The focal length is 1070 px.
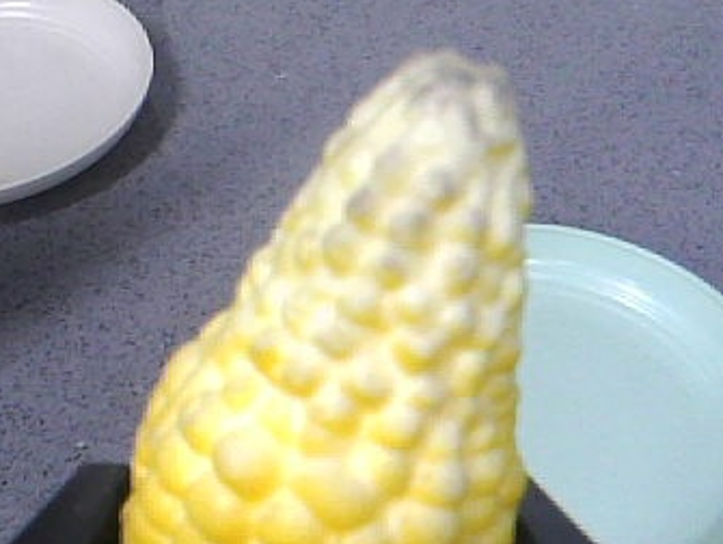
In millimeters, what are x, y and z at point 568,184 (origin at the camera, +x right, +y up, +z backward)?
(108, 46, -562)

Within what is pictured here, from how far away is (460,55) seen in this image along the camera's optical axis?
636mm

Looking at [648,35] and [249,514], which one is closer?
[249,514]

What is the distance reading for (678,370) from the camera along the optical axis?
1.543ft

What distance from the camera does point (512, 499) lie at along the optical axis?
0.337 ft

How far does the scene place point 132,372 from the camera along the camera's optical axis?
471 millimetres

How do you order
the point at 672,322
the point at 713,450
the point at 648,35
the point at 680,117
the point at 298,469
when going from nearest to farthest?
the point at 298,469 → the point at 713,450 → the point at 672,322 → the point at 680,117 → the point at 648,35

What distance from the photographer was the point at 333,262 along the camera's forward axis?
0.091m

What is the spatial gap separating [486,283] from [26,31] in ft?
1.956

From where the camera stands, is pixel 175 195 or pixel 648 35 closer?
pixel 175 195

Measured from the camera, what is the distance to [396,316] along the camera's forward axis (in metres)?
0.090

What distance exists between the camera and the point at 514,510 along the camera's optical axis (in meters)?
0.104

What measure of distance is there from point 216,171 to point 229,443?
479 millimetres

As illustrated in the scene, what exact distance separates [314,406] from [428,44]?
0.569 metres

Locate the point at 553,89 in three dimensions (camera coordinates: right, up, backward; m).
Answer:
(0.109, 0.104, -0.615)

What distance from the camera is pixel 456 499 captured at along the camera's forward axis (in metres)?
0.094

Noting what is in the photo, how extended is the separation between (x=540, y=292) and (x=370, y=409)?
411 millimetres

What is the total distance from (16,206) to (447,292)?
489 millimetres

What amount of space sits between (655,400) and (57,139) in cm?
33.1

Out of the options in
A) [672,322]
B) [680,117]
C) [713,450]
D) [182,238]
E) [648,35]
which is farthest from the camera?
[648,35]

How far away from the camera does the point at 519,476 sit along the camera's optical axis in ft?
0.340

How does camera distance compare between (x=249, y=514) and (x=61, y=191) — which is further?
(x=61, y=191)

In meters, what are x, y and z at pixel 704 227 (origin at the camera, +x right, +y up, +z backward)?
(0.171, 0.022, -0.543)
